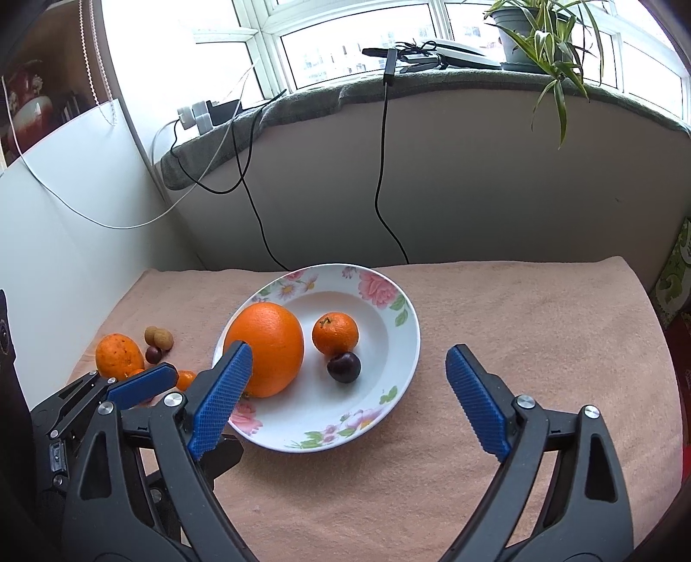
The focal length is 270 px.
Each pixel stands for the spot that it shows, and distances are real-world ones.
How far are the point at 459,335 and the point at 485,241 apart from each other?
0.810 feet

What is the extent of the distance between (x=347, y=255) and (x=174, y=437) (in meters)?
0.429

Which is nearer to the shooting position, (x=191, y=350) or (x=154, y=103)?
(x=191, y=350)

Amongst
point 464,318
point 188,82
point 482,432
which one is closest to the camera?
point 482,432

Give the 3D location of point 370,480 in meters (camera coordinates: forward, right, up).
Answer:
(0.136, 0.015, -0.137)

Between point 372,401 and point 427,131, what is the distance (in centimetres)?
31.7

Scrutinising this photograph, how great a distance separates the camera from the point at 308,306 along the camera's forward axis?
10.14 inches

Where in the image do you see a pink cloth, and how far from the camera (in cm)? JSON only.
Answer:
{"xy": [540, 324], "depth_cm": 18.4}

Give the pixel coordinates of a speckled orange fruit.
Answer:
(119,357)

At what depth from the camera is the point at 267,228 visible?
1.536 feet

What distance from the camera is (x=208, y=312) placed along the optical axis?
30.6 cm

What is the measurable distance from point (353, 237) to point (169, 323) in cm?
32.0

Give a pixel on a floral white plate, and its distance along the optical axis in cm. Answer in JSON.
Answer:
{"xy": [402, 342], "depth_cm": 18.8}

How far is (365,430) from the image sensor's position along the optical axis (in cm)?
13.9

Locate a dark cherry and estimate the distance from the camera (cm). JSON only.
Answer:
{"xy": [343, 366], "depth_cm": 18.7}

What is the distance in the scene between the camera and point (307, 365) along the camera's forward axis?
0.715 ft

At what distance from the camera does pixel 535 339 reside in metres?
0.177

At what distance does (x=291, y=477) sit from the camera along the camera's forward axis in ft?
0.483

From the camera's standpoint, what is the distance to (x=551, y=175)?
28.3cm

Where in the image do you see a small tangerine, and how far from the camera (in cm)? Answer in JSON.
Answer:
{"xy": [336, 334], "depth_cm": 19.9}

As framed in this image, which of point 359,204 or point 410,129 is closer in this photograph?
point 410,129

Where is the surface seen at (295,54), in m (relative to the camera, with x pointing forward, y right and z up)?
(0.843, -0.226, 0.944)
